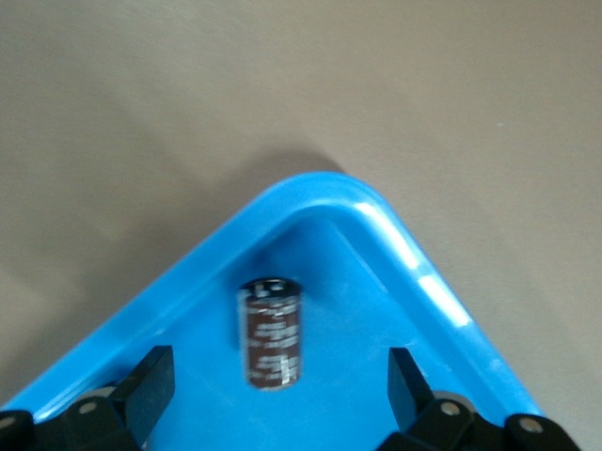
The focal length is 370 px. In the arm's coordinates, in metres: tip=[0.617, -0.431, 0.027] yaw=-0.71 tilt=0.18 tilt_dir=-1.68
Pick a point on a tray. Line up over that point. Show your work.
Tray: at (321, 194)
Spot straight below the gripper: (281, 367)
Gap right in the picture ≈ 0.019 m
Gap up in the picture ≈ 0.078 m
Picture right, in the arm's axes = (cos(yaw), sin(yaw)) = (cos(-0.71), sin(-0.71)) = (0.758, -0.652)
Picture up, in the arm's axes = (-sin(yaw), cos(yaw)) = (0.652, 0.758)
Move = gap right * picture right + gap up * picture up = 0.019 * (0.758, -0.652) + 0.078 * (0.652, 0.758) = (0.065, 0.047) m
New position = tip + move = (0.617, -0.431) + (0.065, 0.047) = (0.682, -0.384) m
Distance to move = sqrt(0.065^2 + 0.047^2) = 0.080 m
Lined up to begin with (within 0.02 m)? 0.080 >= 0.02, so no
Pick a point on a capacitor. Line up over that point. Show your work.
Capacitor: at (271, 333)
Spot straight below the gripper: (281, 367)
Gap right in the picture ≈ -0.003 m
Gap up in the picture ≈ 0.019 m
Picture right, in the arm's axes = (cos(yaw), sin(yaw)) = (cos(-0.71), sin(-0.71)) = (0.758, -0.652)
Picture up, in the arm's axes = (-sin(yaw), cos(yaw)) = (0.652, 0.758)
Move = gap right * picture right + gap up * picture up = -0.003 * (0.758, -0.652) + 0.019 * (0.652, 0.758) = (0.010, 0.016) m
New position = tip + move = (0.617, -0.431) + (0.010, 0.016) = (0.627, -0.415) m
Distance to move = sqrt(0.010^2 + 0.016^2) = 0.019 m
Lined up to begin with (within 0.02 m)? 0.019 < 0.02, so yes
